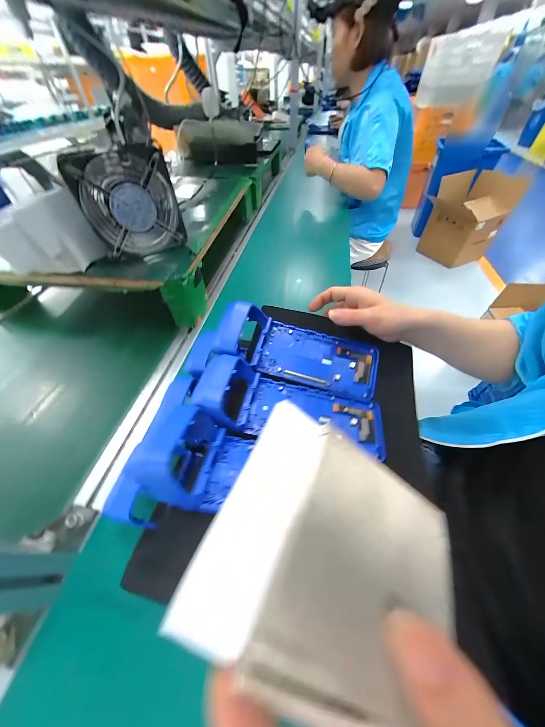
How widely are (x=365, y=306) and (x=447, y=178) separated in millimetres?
2186

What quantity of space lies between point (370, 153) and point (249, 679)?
109.8 centimetres

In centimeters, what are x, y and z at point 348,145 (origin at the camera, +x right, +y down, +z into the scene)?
(26.7, -76.3, 82.7)

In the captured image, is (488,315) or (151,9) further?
(488,315)

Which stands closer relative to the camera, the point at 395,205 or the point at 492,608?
the point at 492,608

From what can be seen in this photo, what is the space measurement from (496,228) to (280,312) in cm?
232.7

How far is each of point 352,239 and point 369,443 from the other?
1.05m

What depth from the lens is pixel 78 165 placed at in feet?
1.10

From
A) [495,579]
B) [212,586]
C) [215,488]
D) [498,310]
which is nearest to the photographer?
[212,586]

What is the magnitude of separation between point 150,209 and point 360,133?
0.79m

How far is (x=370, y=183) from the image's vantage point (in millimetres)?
831

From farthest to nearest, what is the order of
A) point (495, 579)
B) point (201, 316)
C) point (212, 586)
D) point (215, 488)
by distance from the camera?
1. point (201, 316)
2. point (495, 579)
3. point (215, 488)
4. point (212, 586)

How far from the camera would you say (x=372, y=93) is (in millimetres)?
742

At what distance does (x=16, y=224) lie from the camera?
0.35 metres

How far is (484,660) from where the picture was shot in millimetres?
186

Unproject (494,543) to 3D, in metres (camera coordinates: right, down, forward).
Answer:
(0.244, 0.198, 0.260)

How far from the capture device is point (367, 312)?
0.31 metres

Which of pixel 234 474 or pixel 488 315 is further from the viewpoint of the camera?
pixel 488 315

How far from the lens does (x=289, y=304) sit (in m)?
1.50

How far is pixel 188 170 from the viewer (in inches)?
40.91

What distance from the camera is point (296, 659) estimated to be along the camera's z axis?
3.04 inches

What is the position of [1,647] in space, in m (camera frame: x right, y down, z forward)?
(-0.234, 0.246, 0.205)
